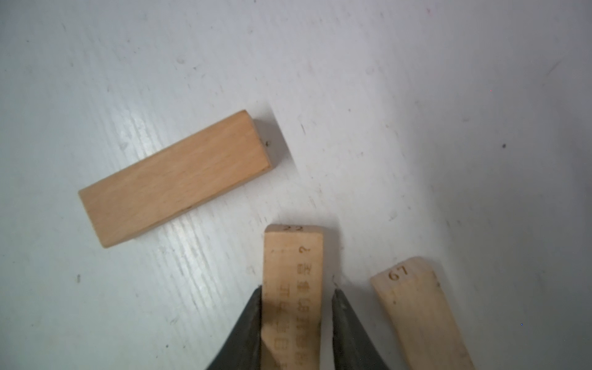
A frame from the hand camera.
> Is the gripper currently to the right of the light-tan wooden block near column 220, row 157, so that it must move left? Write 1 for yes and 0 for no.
1
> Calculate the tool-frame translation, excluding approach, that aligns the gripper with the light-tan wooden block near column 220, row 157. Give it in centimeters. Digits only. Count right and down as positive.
(-3.0, -6.0)
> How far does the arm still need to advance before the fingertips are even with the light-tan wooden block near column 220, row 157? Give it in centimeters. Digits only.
1.5
